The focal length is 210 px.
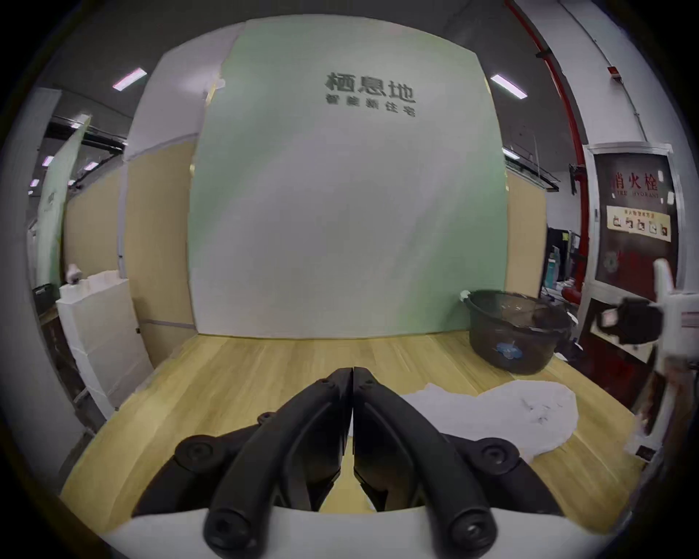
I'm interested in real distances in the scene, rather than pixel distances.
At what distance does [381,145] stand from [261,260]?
1.625 ft

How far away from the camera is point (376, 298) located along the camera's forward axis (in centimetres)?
61.7

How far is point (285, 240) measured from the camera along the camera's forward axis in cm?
55.0

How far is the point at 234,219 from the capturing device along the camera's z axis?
0.516 metres

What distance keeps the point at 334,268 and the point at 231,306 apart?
1.100ft

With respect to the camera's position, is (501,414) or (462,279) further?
(462,279)

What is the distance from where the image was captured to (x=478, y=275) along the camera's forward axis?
65.6 centimetres

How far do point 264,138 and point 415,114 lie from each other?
49.8 cm

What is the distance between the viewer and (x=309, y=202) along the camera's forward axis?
54.2 centimetres

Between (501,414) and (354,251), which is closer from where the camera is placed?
(501,414)

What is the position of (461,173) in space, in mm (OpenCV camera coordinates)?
(386, -371, 586)

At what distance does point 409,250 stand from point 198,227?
0.647 meters

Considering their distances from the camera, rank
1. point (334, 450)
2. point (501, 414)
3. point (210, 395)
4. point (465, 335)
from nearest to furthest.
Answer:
point (334, 450) → point (501, 414) → point (210, 395) → point (465, 335)

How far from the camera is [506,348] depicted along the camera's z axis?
0.409m

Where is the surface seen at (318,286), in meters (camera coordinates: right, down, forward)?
(-0.090, 0.018, 0.586)

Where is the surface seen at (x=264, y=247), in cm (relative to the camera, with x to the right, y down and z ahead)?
(-23.9, -9.3, 54.4)

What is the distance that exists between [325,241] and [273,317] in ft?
0.893

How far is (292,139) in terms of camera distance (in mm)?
499

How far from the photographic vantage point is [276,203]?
0.528 meters

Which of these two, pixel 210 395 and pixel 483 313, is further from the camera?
pixel 483 313

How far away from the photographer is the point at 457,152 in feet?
1.874

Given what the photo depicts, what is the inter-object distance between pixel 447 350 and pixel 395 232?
38.7 cm

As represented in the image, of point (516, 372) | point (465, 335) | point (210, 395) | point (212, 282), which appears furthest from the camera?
point (465, 335)
